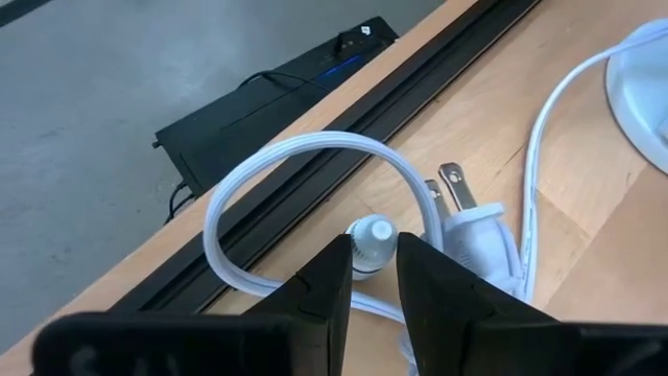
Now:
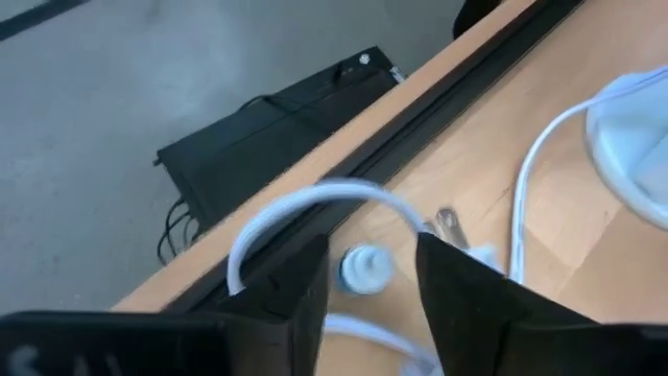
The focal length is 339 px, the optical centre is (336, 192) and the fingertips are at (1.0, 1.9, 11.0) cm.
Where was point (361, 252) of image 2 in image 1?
[360, 223]
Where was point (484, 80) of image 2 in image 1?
[492, 32]
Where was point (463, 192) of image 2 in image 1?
[471, 153]
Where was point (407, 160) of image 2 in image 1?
[407, 120]
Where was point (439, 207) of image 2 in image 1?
[444, 163]
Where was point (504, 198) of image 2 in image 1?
[515, 160]
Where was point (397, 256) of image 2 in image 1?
[398, 223]
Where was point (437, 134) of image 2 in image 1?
[439, 93]
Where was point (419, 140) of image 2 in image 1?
[419, 97]
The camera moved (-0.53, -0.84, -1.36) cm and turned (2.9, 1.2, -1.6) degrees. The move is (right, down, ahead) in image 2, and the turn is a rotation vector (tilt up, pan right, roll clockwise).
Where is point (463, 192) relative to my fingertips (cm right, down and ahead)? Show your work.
In image 1: (471, 153)
Lens distortion: small
With the camera's turn undone = (471, 153) rotated by (-2.9, -1.2, 1.6) degrees = (463, 174)
Shift in y = 174 - 192 = -18 px
Pixels from centre = 174 - 192 = -18 px
Depth = (focal length × move down - pixels from centre × move ahead) / shift = (339 × (-0.84) - (-18) × (-1.36)) / (-18) = (-284.76 - 24.48) / (-18) = -309.24 / (-18) = 17.2 cm
Right of the camera = (x - centre x) × depth / focal length = (463 - 336) × 17.2 / 339 = 6.4 cm
Down from the camera = (y - centre y) × depth / focal length = (192 - 192) × 17.2 / 339 = 0.0 cm
From the fingertips = (right, down, depth) - fingertips = (6.4, 0.0, 17.2) - (1.0, 1.9, 11.0) = (5.4, -1.9, 6.2) cm
Is that point where the fingertips would close? no
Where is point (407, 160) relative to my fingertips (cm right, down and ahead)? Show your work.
In image 1: (407, 120)
Lens distortion: small
With the camera's turn undone = (407, 120) rotated by (-2.9, -1.2, 1.6) degrees = (401, 140)
Shift in y = 140 - 160 = -20 px
Pixels from centre = 140 - 192 = -52 px
Depth = (focal length × move down - pixels from centre × move ahead) / shift = (339 × (-0.84) - (-52) × (-1.36)) / (-20) = (-284.76 - 70.72) / (-20) = -355.48 / (-20) = 17.8 cm
Right of the camera = (x - centre x) × depth / focal length = (407 - 336) × 17.8 / 339 = 3.7 cm
Down from the camera = (y - centre y) × depth / focal length = (160 - 192) × 17.8 / 339 = -1.7 cm
From the fingertips = (right, down, depth) - fingertips = (3.7, -1.7, 17.8) - (1.0, 1.9, 11.0) = (2.7, -3.6, 6.8) cm
Is that point where the fingertips would close? no
